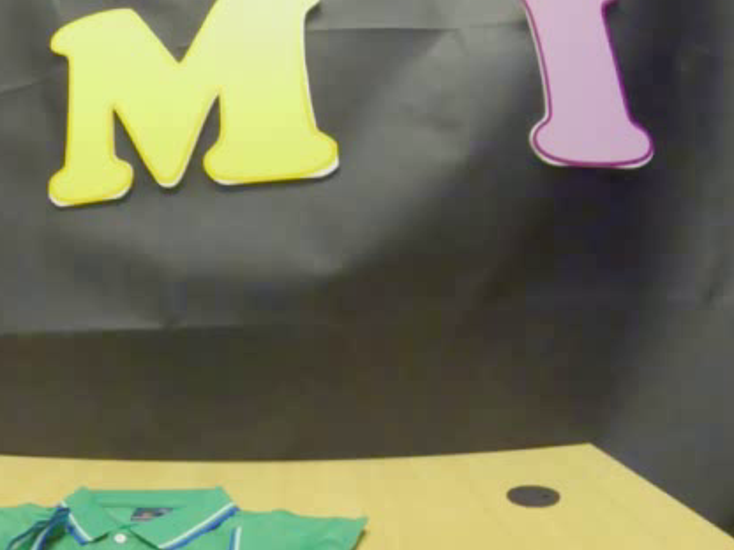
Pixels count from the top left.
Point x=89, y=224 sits 24 in from the camera.
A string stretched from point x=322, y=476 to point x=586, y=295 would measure 15 in.
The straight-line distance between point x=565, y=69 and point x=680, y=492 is 23 in.
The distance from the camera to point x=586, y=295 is 24 in.
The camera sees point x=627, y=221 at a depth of 24 in.
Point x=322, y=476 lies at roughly 23 in from the camera.
